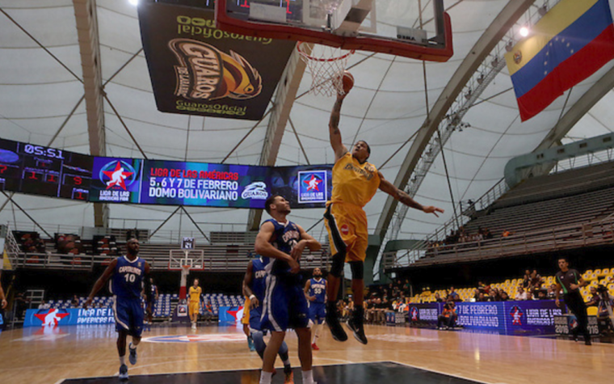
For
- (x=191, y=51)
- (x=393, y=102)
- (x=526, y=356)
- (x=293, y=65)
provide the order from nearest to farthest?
(x=526, y=356) → (x=191, y=51) → (x=293, y=65) → (x=393, y=102)

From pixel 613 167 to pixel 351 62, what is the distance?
14.6m

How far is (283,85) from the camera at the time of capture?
21.3m

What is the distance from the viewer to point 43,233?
26.0 metres

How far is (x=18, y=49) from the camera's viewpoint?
63.1 feet

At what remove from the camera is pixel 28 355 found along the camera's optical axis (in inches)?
330

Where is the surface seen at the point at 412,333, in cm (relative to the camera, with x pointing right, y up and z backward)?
(300, -403, -1346)

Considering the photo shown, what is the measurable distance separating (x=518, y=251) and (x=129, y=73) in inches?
709

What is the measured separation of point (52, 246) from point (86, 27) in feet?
41.0

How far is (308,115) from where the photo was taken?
24000 mm

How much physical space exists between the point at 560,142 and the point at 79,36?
84.4ft

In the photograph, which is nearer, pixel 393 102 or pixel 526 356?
pixel 526 356

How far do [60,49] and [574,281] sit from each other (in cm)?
2021

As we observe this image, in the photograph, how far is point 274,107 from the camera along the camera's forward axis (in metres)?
23.0

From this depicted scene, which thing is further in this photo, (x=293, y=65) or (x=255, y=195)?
(x=255, y=195)

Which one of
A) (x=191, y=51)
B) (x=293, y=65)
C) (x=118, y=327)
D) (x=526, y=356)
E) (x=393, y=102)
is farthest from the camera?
(x=393, y=102)

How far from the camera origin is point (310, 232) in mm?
29109

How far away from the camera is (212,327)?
18.2 meters

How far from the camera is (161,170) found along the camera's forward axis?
22812mm

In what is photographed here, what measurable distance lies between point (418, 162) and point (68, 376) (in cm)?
2436

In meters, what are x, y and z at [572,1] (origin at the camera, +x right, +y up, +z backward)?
(8.26, 5.93, -14.70)

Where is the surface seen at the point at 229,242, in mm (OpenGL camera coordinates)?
(-4559, -2929, -27641)

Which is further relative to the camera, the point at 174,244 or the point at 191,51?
the point at 174,244
